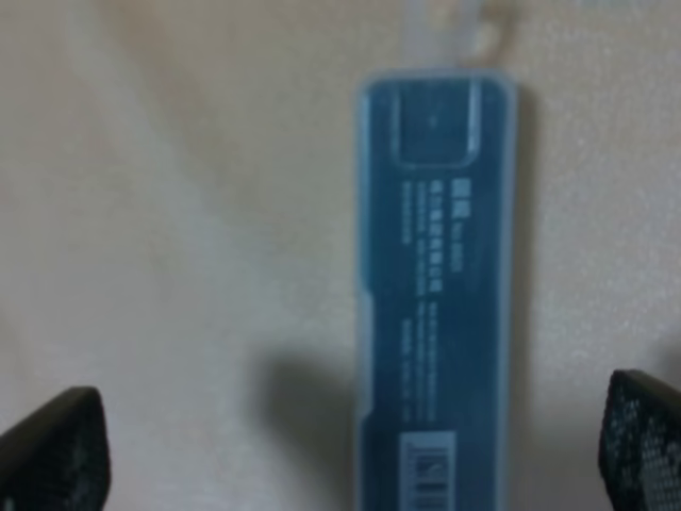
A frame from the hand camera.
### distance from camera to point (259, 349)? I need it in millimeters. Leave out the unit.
161

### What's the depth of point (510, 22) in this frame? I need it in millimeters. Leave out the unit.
149

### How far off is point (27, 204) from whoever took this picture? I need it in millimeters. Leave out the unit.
157

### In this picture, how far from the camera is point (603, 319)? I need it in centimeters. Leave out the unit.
15.8

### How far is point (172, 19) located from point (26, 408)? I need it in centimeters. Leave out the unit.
10.2

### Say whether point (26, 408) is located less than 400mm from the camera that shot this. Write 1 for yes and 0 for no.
1

